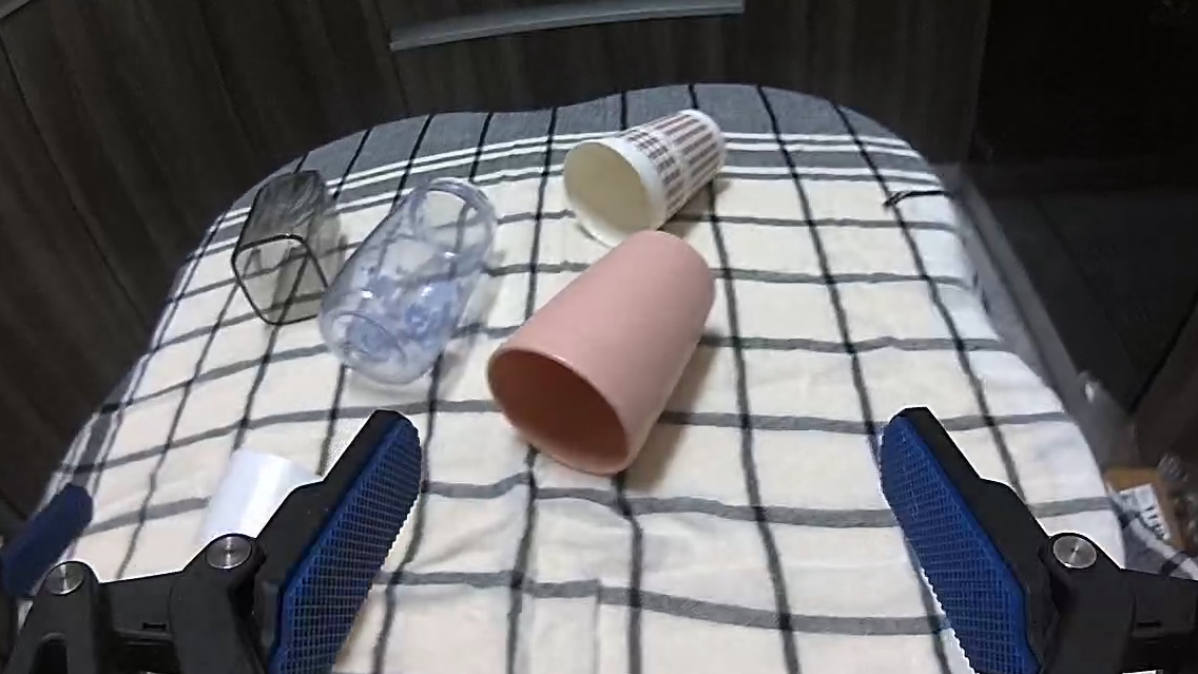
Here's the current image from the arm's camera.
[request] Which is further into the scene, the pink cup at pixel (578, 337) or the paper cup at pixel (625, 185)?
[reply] paper cup
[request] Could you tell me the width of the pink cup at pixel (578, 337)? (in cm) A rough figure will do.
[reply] 7
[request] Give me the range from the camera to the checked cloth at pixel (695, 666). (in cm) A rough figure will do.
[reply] 21
